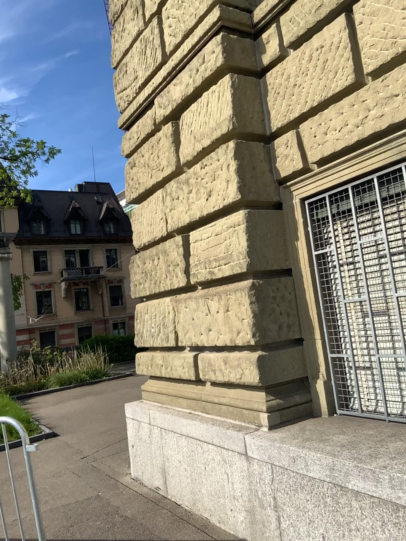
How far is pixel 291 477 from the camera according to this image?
258cm

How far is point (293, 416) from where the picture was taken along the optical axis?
3.11 metres

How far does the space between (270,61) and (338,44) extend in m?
0.60

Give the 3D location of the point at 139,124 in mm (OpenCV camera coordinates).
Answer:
(-612, -1371, 4426)

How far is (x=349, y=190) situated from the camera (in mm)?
2930

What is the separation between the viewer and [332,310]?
10.5 ft

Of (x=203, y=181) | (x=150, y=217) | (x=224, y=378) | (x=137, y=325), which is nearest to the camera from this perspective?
(x=224, y=378)

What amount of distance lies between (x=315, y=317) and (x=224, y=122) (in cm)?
159

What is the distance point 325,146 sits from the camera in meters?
2.95

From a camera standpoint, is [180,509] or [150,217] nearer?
[180,509]

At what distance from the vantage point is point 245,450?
2.94 meters

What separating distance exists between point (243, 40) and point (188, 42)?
1.90 ft

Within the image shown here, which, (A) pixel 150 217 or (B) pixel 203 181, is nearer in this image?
(B) pixel 203 181

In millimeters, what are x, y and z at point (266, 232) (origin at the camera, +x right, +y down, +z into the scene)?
(464, -232, 3260)

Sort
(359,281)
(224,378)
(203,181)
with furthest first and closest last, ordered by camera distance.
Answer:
(203,181), (224,378), (359,281)

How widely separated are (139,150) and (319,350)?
2.57m

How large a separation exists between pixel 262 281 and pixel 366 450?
4.18ft

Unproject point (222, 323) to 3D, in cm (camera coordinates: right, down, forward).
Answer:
(15, 43, 335)

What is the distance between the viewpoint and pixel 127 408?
445 centimetres

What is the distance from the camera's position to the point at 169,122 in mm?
3969

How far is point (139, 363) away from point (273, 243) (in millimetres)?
2103

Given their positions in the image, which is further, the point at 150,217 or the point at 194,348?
the point at 150,217

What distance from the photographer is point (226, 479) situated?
3.14 metres
